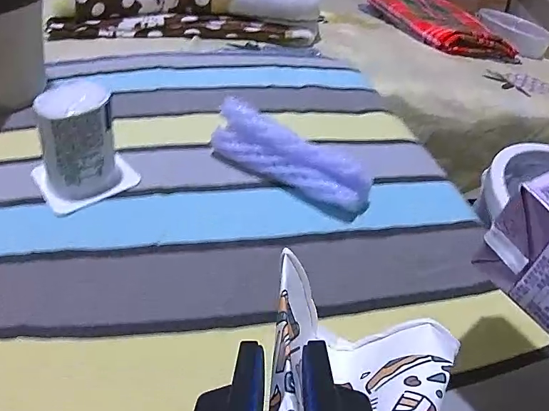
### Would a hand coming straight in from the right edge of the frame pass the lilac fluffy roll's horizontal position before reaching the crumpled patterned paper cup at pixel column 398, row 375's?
No

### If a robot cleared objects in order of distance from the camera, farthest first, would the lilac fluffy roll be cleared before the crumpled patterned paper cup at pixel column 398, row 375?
Yes

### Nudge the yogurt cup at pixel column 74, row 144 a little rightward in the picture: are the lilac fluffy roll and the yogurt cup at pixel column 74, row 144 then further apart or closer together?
Closer together

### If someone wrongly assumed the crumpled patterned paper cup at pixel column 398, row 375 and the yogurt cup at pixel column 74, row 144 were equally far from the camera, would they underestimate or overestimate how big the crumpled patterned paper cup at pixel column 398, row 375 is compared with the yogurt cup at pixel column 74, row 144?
Overestimate

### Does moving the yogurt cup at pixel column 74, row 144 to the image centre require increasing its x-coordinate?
Yes

